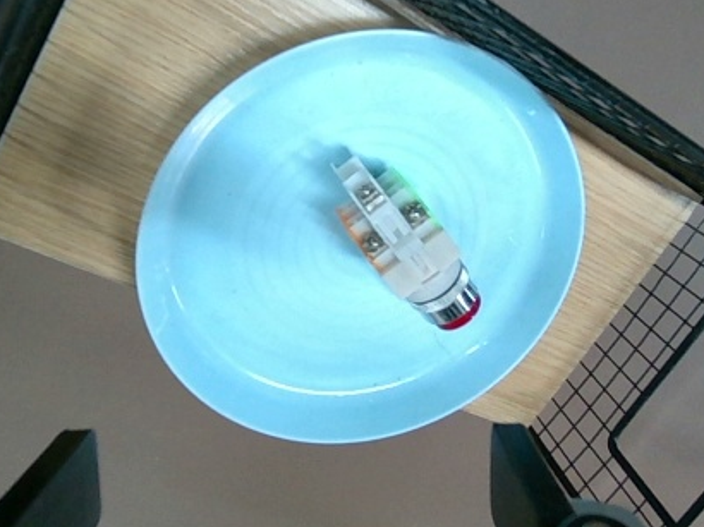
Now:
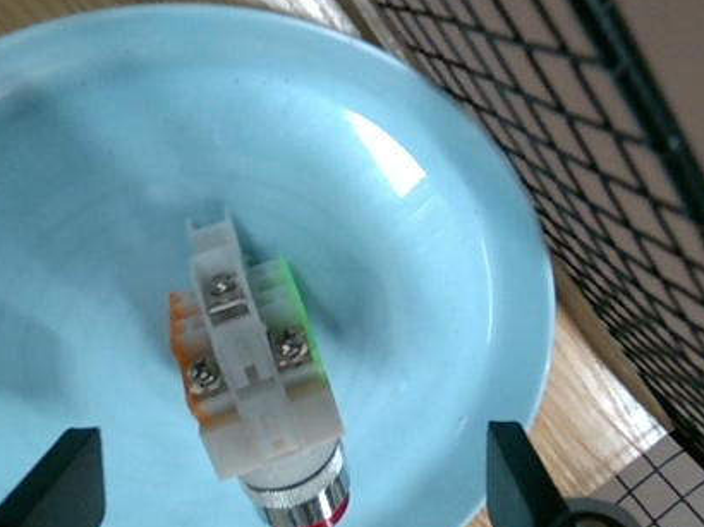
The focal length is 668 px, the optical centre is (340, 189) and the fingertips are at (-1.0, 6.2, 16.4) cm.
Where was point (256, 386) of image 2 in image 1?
[402, 240]
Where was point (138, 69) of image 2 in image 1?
[276, 87]
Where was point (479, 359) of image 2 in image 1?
[539, 192]
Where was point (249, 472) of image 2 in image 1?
[414, 292]
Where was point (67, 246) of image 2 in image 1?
[269, 201]
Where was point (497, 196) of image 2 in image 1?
[512, 87]
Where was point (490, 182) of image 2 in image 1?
[504, 80]
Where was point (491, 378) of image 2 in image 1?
[551, 202]
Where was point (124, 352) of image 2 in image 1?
[319, 254]
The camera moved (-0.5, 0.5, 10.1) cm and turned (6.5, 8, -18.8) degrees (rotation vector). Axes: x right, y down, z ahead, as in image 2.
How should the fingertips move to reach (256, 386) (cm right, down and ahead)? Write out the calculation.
Match in image 1: (402, 240)
Lens distortion: small
With the camera's turn undone = (402, 240) rotated by (-6.5, -8, 18.8) degrees = (278, 318)
Disparity in y = 318 − 386 = -68 px
Pixels from centre = 318 − 189 = 129 px
Depth = (focal length × move down − pixels from centre × move ahead) / disparity = (668 × 0.5 − 129 × 10.1) / (-68) = (334 − 1302.9) / (-68) = -968.9 / (-68) = 14.2 cm
Right of the camera = (x − centre x) × depth / focal length = (256 − 340) × 14.2 / 668 = -1.8 cm
Down from the camera = (y − centre y) × depth / focal length = (386 − 189) × 14.2 / 668 = 4.2 cm
From the fingertips = (right, down, depth) − fingertips = (-1.8, 4.2, 14.2) − (-1.0, 6.2, 16.4) = (-0.8, -2.0, -2.2) cm
Between the fingers? no
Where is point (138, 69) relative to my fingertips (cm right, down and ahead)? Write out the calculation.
Match in image 1: (276, 87)
Lens distortion: small
With the camera's turn undone = (276, 87) rotated by (-6.5, -8, 18.8) degrees = (208, 131)
Disparity in x = 208 − 138 = 70 px
Pixels from centre = 208 − 340 = -132 px
Depth = (focal length × move right − pixels from centre × move ahead) / disparity = (668 × (-0.5) − (-132) × 10.1) / 70 = (-334 − (-1333.2)) / 70 = 999.2 / 70 = 14.3 cm
Right of the camera = (x − centre x) × depth / focal length = (138 − 340) × 14.3 / 668 = -4.3 cm
Down from the camera = (y − centre y) × depth / focal length = (69 − 189) × 14.3 / 668 = -2.6 cm
From the fingertips = (right, down, depth) − fingertips = (-4.3, -2.6, 14.3) − (-1.0, 6.2, 16.4) = (-3.3, -8.8, -2.1) cm
Between the fingers? no
